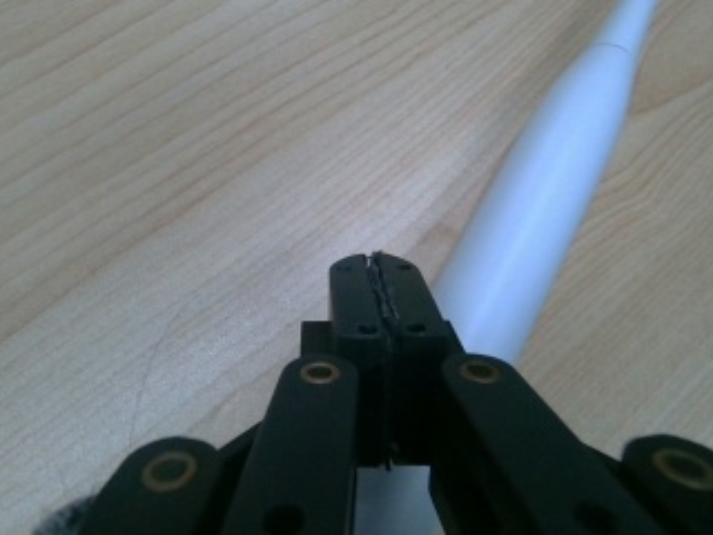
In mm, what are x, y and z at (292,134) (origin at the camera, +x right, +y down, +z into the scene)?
(-19, -40, 144)

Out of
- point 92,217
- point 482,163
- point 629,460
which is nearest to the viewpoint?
point 629,460

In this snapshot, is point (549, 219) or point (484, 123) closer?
point (549, 219)

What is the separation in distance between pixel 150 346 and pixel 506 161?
11.3cm

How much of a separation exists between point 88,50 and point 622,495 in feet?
0.562

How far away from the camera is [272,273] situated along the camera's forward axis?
0.427 feet

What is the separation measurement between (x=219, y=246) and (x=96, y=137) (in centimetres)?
5.1

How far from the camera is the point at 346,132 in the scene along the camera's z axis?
14.6 cm

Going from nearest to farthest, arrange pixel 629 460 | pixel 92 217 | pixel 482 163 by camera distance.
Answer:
pixel 629 460 < pixel 92 217 < pixel 482 163

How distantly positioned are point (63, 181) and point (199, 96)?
47 millimetres

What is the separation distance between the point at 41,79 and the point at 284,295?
101 millimetres

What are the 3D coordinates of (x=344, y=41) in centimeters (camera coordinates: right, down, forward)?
(-0.4, -7.4, 15.7)

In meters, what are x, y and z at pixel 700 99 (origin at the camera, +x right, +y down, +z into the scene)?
(0.112, -0.055, 0.167)

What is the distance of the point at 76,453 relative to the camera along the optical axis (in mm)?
110

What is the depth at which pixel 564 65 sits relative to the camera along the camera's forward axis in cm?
16.5

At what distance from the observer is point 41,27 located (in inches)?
5.68

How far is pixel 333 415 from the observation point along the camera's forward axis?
0.063m

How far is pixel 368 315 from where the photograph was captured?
8.4 centimetres

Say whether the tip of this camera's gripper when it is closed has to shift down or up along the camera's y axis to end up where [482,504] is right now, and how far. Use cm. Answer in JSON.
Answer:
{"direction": "down", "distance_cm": 2.3}

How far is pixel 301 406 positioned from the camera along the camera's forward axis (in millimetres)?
65

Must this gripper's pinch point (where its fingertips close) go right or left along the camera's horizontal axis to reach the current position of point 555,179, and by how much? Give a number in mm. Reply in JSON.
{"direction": "right", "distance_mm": 53}

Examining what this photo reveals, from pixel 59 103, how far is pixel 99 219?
0.041 m

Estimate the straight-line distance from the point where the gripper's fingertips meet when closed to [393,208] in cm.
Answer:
3.7

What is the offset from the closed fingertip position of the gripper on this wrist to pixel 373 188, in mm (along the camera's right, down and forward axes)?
(4, -31, 28)

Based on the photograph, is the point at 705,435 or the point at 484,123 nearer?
the point at 705,435

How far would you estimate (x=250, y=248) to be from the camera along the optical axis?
0.131 m

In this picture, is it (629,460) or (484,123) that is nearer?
(629,460)
